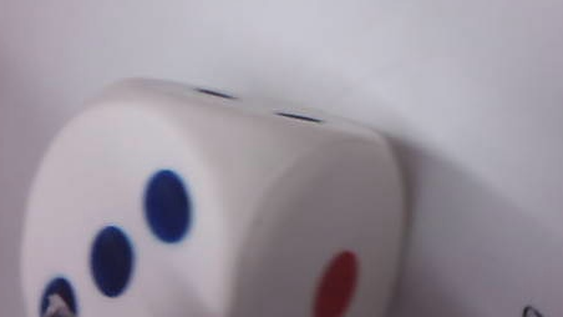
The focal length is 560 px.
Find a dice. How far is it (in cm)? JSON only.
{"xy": [219, 235], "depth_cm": 11.9}
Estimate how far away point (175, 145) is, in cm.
13.0
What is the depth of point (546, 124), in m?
0.171
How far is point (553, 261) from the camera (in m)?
0.166
